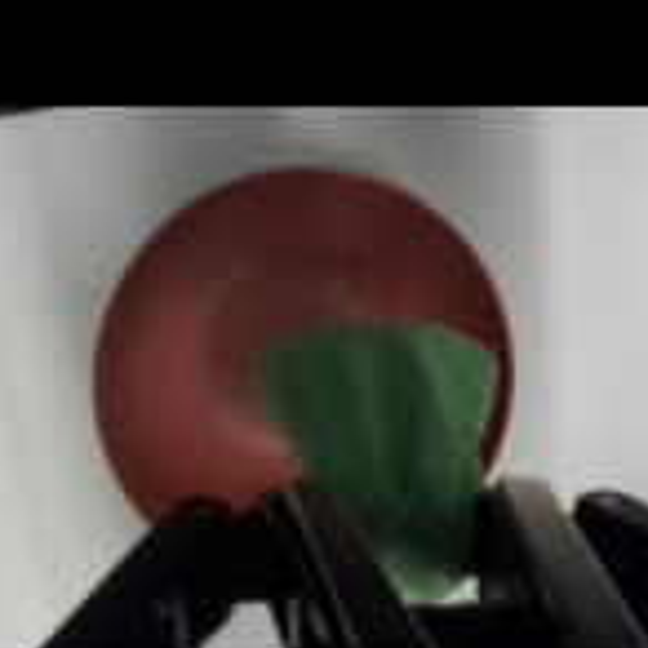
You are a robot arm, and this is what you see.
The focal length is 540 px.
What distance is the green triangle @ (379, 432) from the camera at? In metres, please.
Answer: about 0.129 m
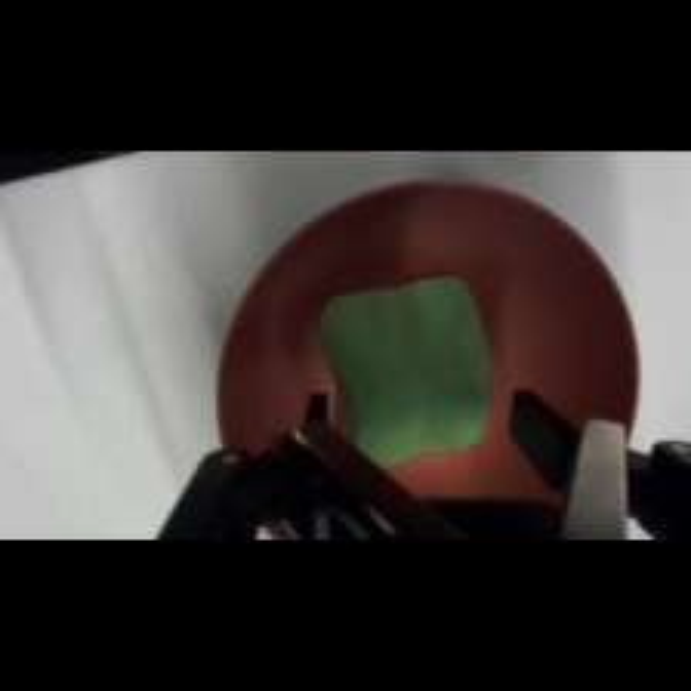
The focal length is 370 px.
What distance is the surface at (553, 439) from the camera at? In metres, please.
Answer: about 0.124 m
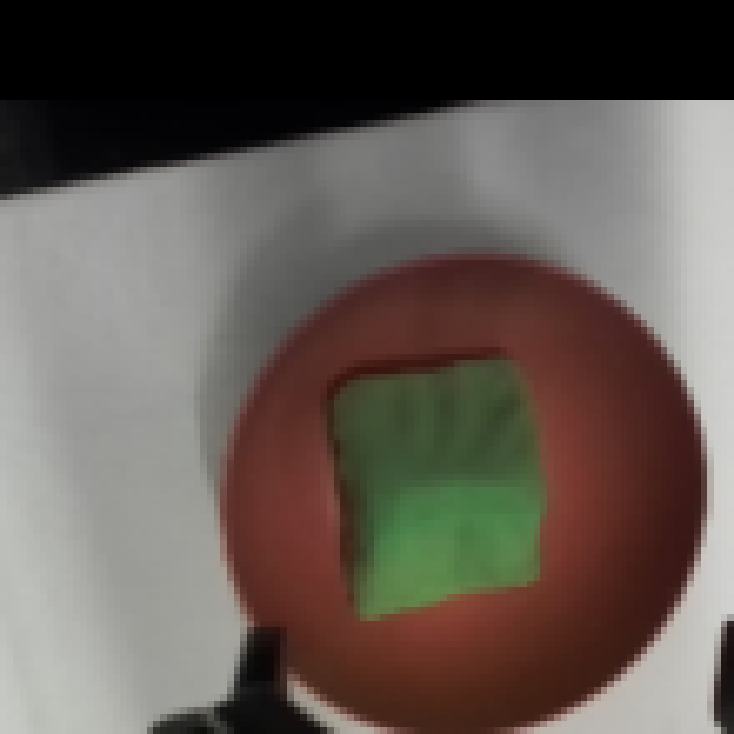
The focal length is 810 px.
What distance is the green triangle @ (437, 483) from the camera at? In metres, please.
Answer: about 0.299 m
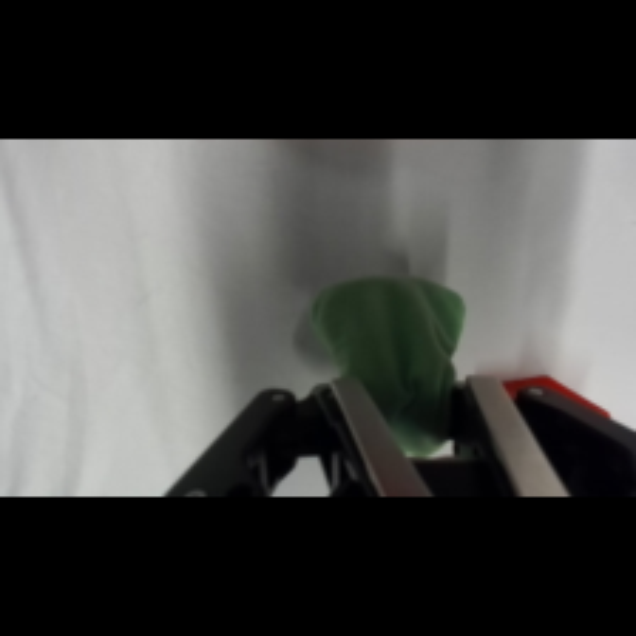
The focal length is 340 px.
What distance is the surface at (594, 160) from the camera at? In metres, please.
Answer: about 0.208 m
